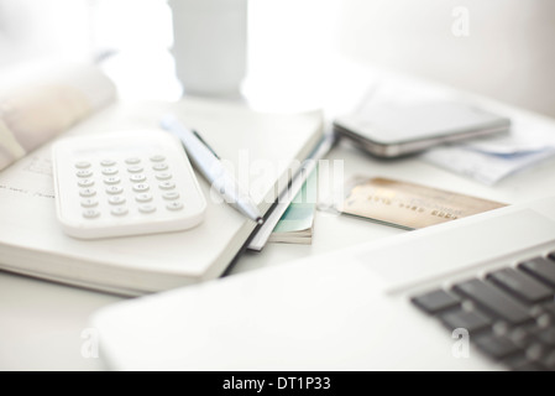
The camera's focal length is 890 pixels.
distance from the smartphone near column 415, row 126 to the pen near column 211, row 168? 15.8cm
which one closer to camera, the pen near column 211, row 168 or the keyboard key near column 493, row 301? the keyboard key
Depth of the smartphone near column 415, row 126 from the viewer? 55.3cm
